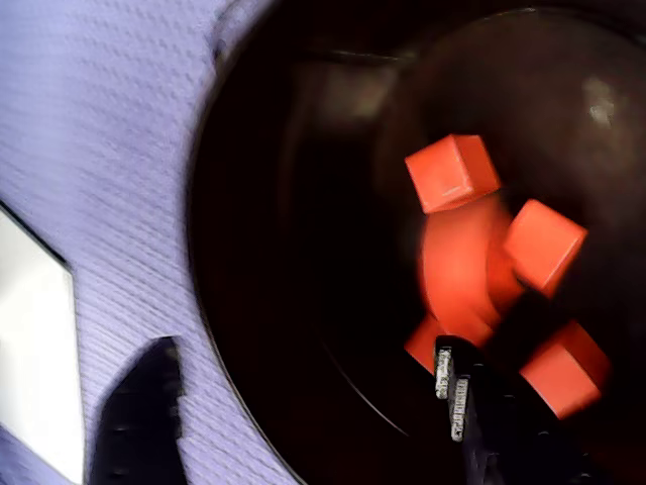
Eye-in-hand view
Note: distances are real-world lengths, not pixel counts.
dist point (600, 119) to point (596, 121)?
0.002 m.
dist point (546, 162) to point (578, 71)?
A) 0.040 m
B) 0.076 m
A
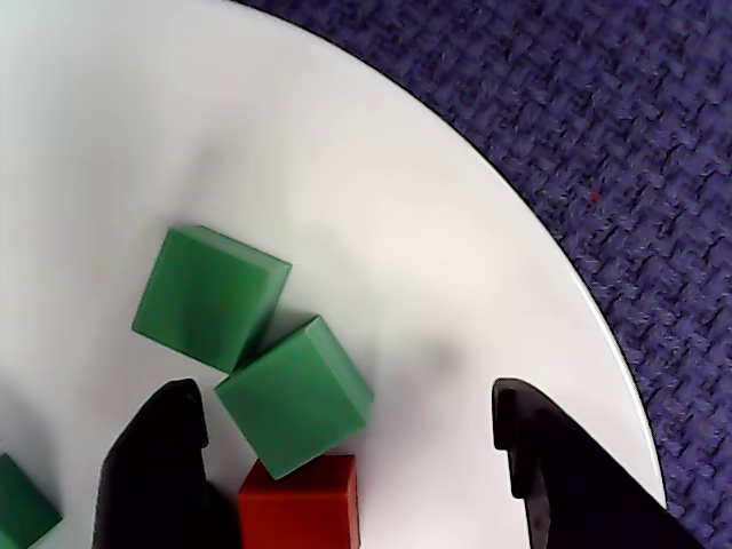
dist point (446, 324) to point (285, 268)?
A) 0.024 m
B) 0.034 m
B
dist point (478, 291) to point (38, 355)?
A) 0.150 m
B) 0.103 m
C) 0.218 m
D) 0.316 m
B
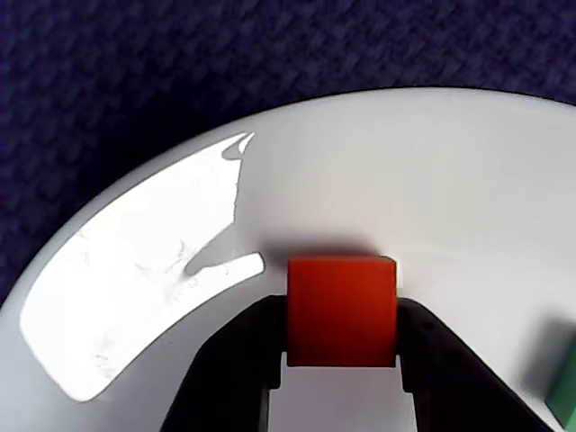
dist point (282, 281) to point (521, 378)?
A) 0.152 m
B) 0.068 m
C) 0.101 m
B
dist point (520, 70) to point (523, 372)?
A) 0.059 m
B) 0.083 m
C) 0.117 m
B
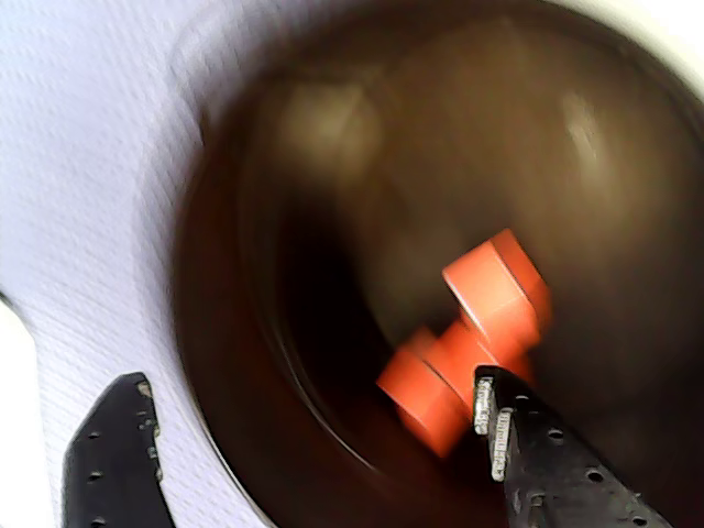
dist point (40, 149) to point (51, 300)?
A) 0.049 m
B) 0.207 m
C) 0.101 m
C
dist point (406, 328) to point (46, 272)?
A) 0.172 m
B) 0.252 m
B
